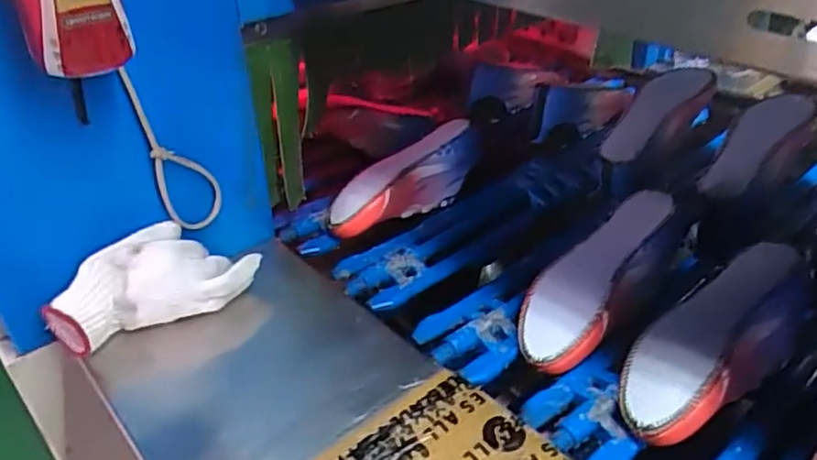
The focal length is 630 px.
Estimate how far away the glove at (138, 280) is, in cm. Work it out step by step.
Opposite edges: (46, 325), (260, 253)
Actual span across the line of sight ≈ 21.5 cm
Span in the image = sqrt((260 - 46)^2 + (325 - 253)^2) = 226 px
Distance from the camera = focal length * actual span / span in the image = 630 * 21.5 / 226 = 59.9 cm
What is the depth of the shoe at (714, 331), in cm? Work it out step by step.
Opposite edges: (623, 419), (809, 272)
Actual span across the line of sight ≈ 21.1 cm
Span in the image = sqrt((809 - 623)^2 + (419 - 272)^2) = 237 px
Distance from the camera = focal length * actual span / span in the image = 630 * 21.1 / 237 = 56.1 cm
